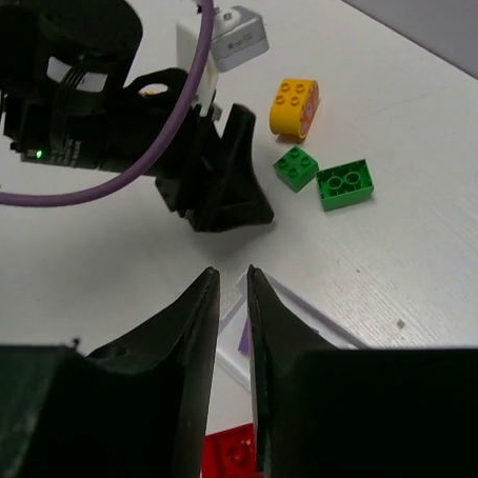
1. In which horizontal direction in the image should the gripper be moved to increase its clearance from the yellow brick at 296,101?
Left
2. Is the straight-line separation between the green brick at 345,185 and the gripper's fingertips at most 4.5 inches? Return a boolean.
False
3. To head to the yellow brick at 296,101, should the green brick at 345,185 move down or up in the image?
Up
